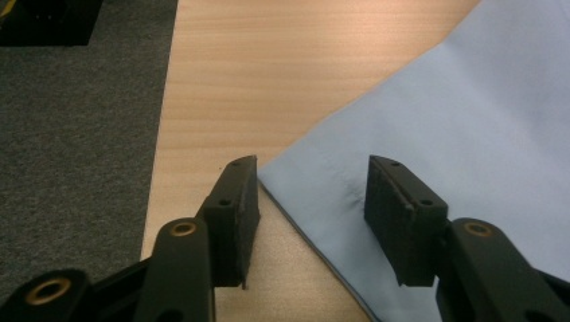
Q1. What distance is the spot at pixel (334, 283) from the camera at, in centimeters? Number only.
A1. 10.2

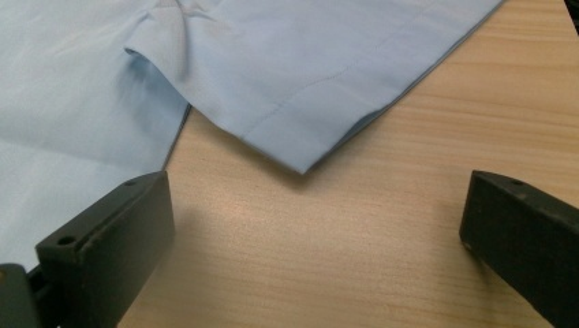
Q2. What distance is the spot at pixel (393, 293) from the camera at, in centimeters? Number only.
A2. 9.2

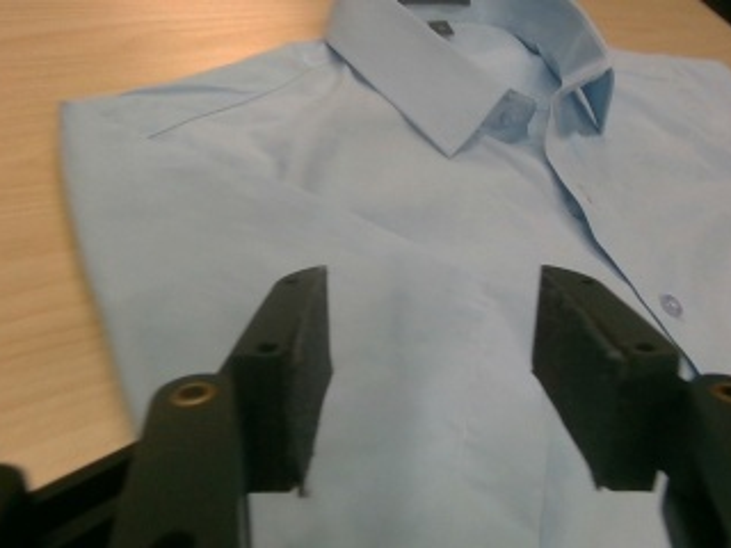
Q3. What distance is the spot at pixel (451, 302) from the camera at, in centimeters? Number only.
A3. 19.8

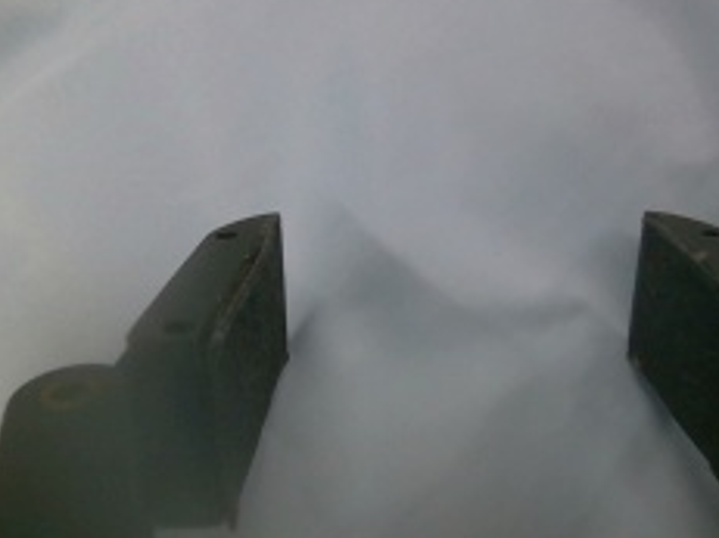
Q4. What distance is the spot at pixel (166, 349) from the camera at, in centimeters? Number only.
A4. 7.0

